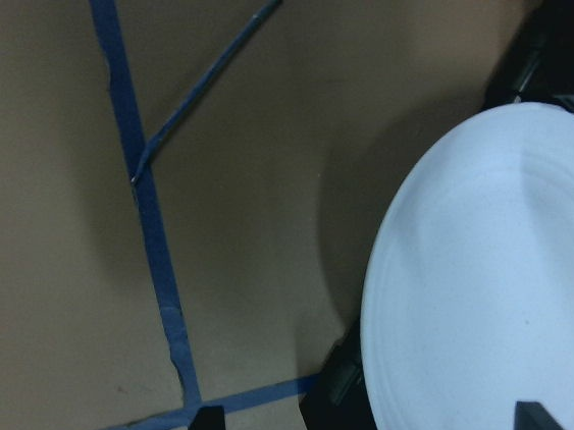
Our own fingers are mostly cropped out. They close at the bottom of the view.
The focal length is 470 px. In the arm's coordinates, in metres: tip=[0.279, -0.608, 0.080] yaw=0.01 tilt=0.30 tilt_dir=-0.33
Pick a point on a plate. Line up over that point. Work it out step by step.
Plate: pixel (508, 284)
Where the gripper would land: (305, 322)
Gap right in the picture ≈ 0.104 m
Gap up in the picture ≈ 0.017 m
Picture right, in the arm's axes = (cos(yaw), sin(yaw)) = (cos(0.01), sin(0.01)) = (1.000, 0.010)
Picture up, in the arm's axes = (-sin(yaw), cos(yaw)) = (-0.010, 1.000)
Move = gap right × picture right + gap up × picture up = 0.104 × (1.000, 0.010) + 0.017 × (-0.010, 1.000) = (0.104, 0.018) m
New position = tip + move = (0.279, -0.608) + (0.104, 0.018) = (0.383, -0.590) m
Length of the move = √(0.104² + 0.018²) = 0.106 m
Lined up before the move (within 0.02 m)? 0.106 ≥ 0.02, so no
